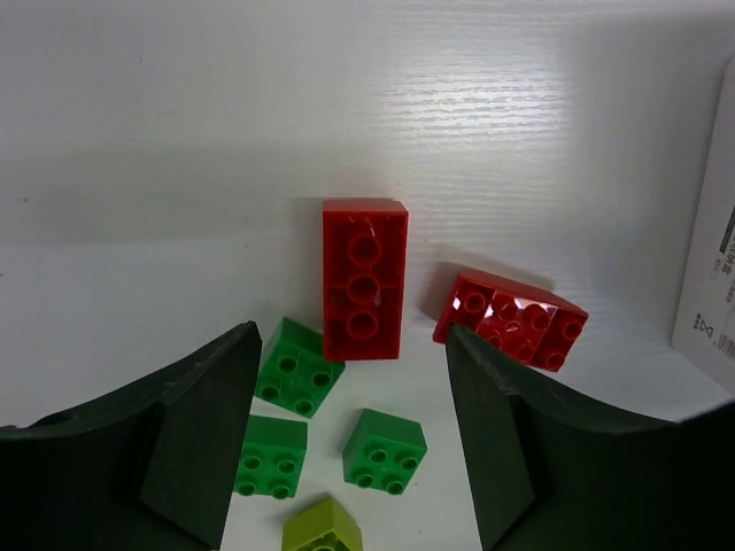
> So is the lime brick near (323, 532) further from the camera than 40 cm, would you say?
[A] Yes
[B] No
[B]
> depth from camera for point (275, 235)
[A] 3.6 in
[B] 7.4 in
[B]
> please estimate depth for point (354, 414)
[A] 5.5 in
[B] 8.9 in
[B]
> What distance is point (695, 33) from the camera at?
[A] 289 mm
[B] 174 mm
[B]
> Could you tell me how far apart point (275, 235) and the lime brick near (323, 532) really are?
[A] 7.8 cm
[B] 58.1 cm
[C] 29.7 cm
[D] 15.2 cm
[D]
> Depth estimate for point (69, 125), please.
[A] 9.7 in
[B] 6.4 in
[B]
